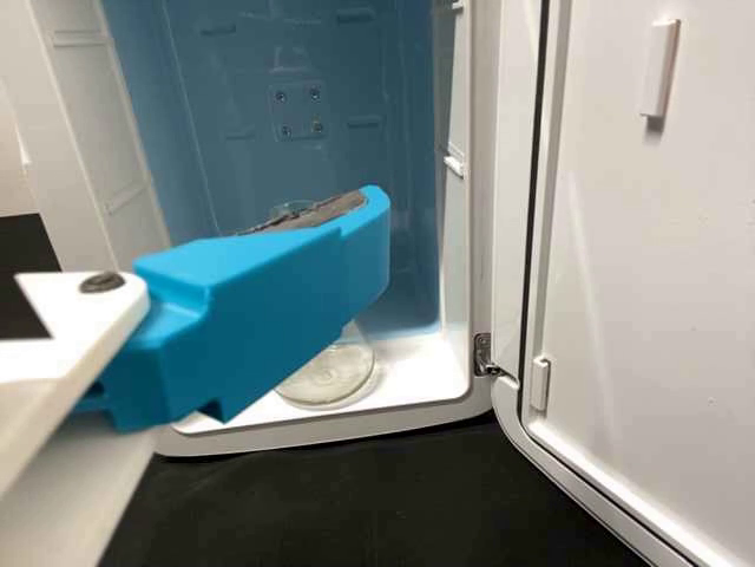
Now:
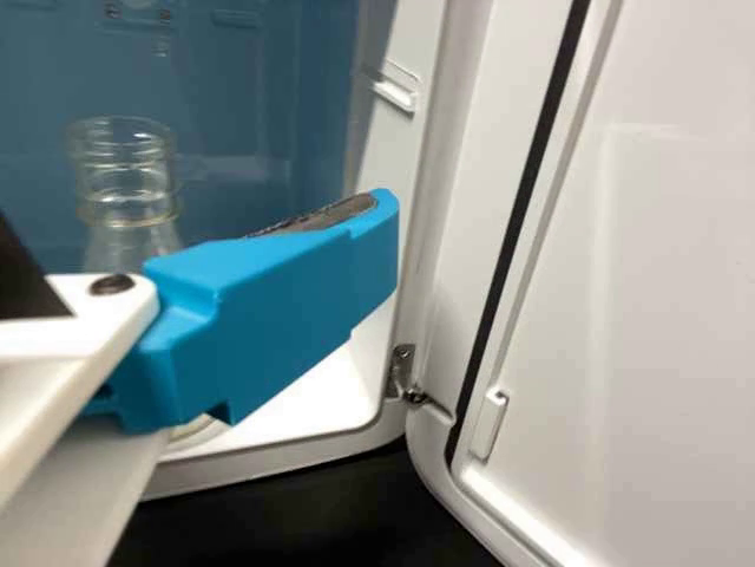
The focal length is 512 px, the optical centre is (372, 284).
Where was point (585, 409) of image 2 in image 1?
[595, 361]
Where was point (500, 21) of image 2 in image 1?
[502, 117]
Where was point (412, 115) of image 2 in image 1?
[462, 178]
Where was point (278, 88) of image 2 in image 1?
[396, 162]
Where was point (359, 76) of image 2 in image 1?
[437, 153]
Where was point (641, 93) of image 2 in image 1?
[581, 151]
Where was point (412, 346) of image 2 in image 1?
[488, 334]
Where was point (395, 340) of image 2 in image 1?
[474, 331]
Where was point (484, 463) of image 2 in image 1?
[544, 416]
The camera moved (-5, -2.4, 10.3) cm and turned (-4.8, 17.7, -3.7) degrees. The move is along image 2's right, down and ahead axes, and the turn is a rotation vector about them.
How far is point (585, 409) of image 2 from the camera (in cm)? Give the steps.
In image 1: (595, 361)
Lens distortion: small
Without the rotation = (595, 361) rotated by (4.8, -17.7, 3.7) degrees = (420, 321)
Disparity in x = 420 - 585 = -165 px
Pixels from centre = 420 - 372 = 48 px
Depth = (focal length * move right - pixels from centre * move ahead) / disparity = (512 * (-5) - 48 * 10.3) / (-165) = (-2560 - 494.4) / (-165) = -3054.4 / (-165) = 18.5 cm
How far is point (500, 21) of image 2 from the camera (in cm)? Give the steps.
In image 1: (502, 117)
Lens distortion: small
Without the rotation = (502, 117) rotated by (4.8, -17.7, 3.7) degrees = (354, 78)
Disparity in x = 354 - 500 = -146 px
Pixels from centre = 354 - 372 = -18 px
Depth = (focal length * move right - pixels from centre * move ahead) / disparity = (512 * (-5) - (-18) * 10.3) / (-146) = (-2560 - (-185.4)) / (-146) = -2374.6 / (-146) = 16.3 cm
